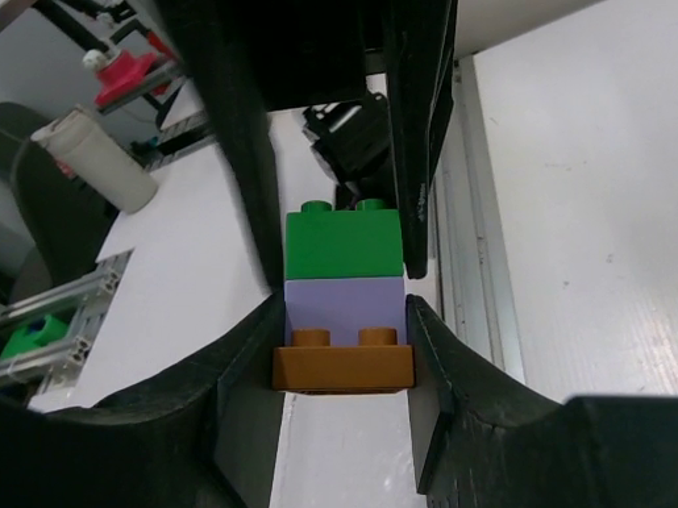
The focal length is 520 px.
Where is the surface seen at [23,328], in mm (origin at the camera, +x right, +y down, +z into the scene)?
(-502, 118, 847)

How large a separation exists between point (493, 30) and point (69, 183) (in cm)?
156.9

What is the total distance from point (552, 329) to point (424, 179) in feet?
1.018

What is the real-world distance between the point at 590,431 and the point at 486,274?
17.87 inches

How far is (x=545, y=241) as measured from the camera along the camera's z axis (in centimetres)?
45.3

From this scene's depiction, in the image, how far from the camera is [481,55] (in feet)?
2.248

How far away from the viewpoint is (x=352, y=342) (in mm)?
131

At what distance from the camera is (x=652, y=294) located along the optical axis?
1.232 ft

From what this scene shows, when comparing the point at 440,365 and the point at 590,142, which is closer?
the point at 440,365

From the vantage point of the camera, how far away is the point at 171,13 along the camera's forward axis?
5.16 inches

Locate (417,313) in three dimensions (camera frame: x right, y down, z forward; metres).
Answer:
(0.019, 0.014, 0.121)

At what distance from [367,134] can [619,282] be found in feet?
0.833

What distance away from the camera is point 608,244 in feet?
1.375

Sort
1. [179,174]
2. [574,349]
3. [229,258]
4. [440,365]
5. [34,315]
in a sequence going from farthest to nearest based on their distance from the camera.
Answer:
[179,174], [34,315], [229,258], [574,349], [440,365]

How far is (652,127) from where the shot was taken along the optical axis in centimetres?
46.5

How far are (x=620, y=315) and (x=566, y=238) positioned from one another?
8.9 centimetres

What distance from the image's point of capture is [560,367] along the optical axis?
0.380 metres

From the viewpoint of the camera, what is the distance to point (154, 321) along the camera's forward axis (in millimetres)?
691

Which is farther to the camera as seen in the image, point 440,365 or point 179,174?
point 179,174

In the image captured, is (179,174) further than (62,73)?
No

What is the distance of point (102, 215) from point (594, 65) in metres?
1.760

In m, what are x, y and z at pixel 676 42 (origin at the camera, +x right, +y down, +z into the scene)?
(0.354, -0.222, 0.513)

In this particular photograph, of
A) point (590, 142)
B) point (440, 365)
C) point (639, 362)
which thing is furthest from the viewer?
point (590, 142)
